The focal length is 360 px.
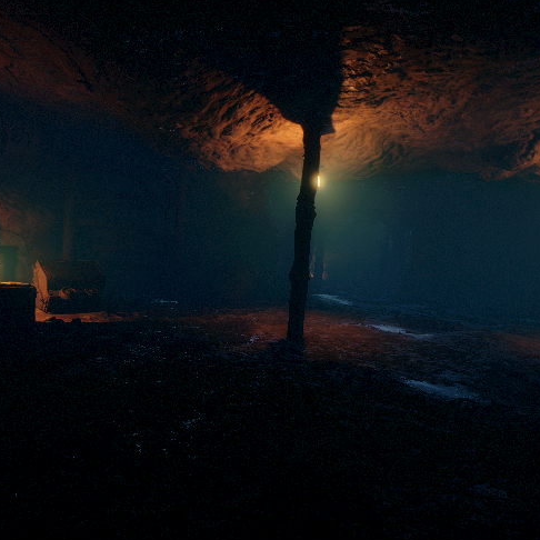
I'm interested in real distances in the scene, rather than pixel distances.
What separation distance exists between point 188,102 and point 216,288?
7240mm

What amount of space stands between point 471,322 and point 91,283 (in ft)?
41.0

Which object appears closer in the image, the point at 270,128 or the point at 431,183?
the point at 270,128

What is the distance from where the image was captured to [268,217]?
1551 centimetres

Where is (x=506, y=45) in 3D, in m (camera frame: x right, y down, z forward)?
(3.18, -3.04, 5.29)

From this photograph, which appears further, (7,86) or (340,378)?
(7,86)

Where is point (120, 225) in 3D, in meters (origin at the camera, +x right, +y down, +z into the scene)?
(-5.02, -1.49, 11.61)

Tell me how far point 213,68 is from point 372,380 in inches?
216

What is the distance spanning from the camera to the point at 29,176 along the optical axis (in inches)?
426

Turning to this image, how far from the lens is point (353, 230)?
2700 centimetres

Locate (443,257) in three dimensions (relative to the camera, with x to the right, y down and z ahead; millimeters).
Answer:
(7997, -547, 17303)

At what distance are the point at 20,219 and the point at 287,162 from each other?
8.50 m

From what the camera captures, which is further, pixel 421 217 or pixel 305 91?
pixel 421 217

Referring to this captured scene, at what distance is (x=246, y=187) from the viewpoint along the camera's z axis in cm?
1338

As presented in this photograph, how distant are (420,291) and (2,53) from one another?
1696cm

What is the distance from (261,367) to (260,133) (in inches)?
242

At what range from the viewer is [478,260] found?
16736 millimetres

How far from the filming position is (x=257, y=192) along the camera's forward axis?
1355cm

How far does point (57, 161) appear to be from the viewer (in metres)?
11.0

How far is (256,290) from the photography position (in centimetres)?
1454

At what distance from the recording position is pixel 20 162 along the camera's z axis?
1041cm

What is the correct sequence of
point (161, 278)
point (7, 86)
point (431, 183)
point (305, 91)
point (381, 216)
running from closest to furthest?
point (305, 91), point (7, 86), point (161, 278), point (431, 183), point (381, 216)

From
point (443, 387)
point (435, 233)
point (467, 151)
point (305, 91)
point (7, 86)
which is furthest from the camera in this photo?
point (435, 233)
